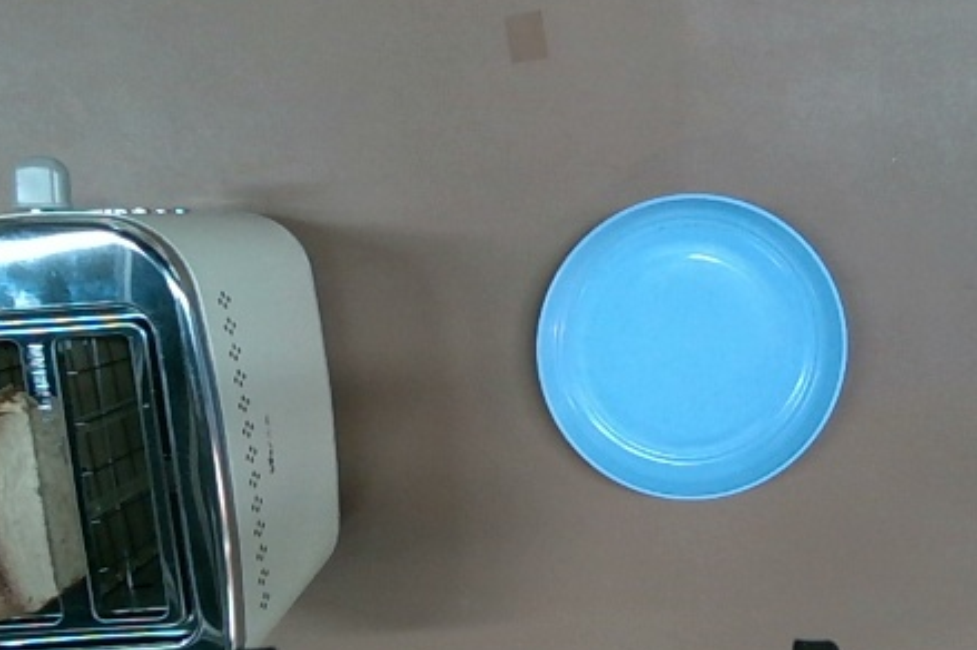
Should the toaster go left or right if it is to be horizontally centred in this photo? Right
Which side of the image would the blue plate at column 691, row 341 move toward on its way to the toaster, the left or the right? Left
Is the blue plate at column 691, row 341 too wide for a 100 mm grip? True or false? True
